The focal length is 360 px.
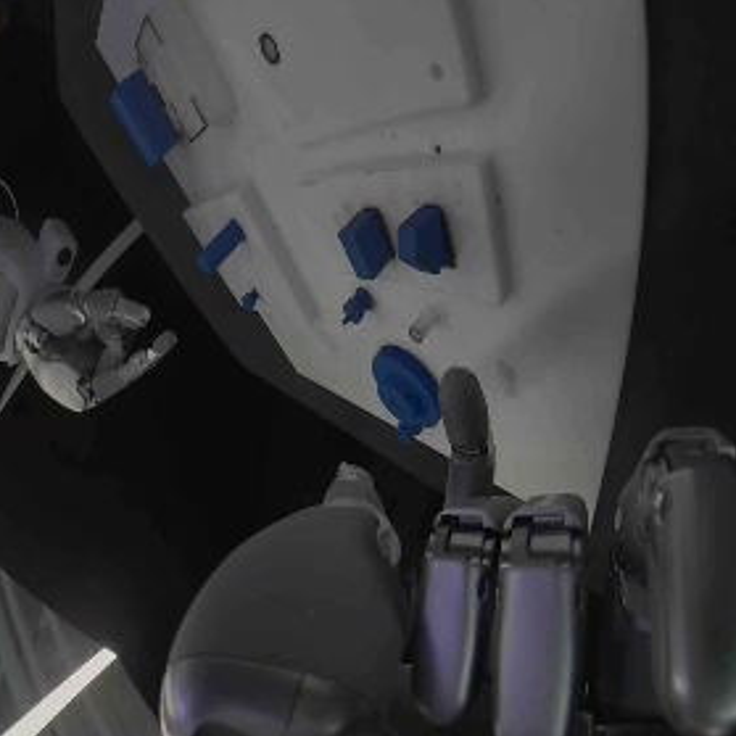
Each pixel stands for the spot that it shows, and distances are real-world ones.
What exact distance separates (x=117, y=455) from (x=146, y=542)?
28.0cm

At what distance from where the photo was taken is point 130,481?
114.2 cm

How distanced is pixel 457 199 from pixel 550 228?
0.113 feet

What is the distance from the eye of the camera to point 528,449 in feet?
0.679

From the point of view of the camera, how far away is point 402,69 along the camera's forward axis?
0.109 meters

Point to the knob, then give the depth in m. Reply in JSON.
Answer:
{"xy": [399, 383], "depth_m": 0.249}

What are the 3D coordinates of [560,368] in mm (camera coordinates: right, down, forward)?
(88, -3, 151)

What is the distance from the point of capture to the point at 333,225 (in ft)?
0.636

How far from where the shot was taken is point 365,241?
0.163 meters

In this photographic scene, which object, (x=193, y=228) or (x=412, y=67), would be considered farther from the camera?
(x=193, y=228)

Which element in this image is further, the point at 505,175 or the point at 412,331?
the point at 412,331

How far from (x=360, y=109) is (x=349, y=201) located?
0.044m

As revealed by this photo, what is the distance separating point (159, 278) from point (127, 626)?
107.6cm

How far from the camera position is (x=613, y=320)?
11.5cm

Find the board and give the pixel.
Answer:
(389, 14)

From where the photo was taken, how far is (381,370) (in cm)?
26.1

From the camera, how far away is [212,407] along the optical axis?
4.280 ft

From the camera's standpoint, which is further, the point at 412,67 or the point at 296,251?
the point at 296,251

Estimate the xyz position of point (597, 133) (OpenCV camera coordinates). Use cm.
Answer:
(6.3, -5.8, 8.5)
